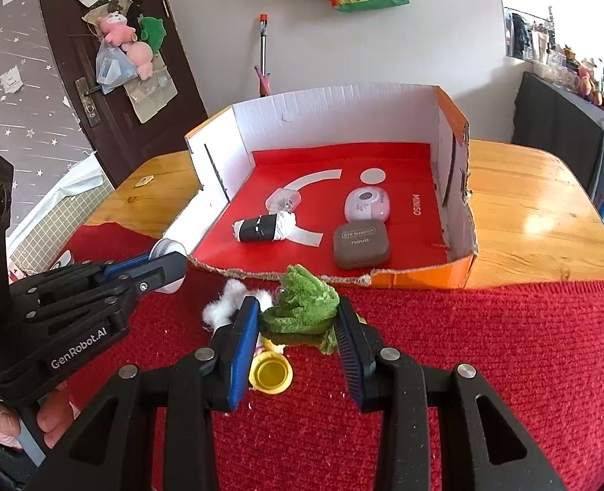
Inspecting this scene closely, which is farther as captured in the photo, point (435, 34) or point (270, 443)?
point (435, 34)

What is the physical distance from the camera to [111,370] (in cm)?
18.9

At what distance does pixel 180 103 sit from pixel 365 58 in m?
1.08

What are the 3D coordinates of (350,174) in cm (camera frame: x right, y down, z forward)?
(6.3, -9.1, 32.3)

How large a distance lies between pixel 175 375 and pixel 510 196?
1.183 ft

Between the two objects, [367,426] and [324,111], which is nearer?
[367,426]

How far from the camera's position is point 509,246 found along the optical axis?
20.0cm

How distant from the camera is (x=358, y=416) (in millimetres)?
140

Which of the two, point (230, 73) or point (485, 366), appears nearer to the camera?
point (485, 366)

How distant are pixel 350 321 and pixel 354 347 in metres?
0.01

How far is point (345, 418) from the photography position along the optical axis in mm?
141

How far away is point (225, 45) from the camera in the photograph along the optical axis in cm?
108.8

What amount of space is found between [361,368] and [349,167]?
0.30m

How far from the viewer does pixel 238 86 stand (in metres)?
1.29

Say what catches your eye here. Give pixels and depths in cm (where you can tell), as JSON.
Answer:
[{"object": "red mat", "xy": [508, 369]}, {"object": "green plush toy", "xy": [301, 301], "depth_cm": 10.7}, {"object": "yellow cup", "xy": [271, 373], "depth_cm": 16.9}]

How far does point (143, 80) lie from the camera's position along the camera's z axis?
0.96 metres

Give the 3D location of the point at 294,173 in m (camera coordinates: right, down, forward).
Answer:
(-0.011, -0.100, 0.353)

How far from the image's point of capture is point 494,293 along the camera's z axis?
158 mm
